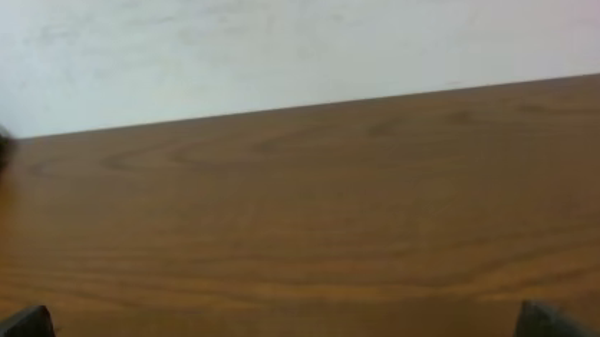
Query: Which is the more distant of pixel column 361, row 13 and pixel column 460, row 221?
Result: Pixel column 361, row 13
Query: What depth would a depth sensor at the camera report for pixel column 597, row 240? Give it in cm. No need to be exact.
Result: 33 cm
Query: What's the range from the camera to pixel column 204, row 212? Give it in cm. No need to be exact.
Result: 44 cm
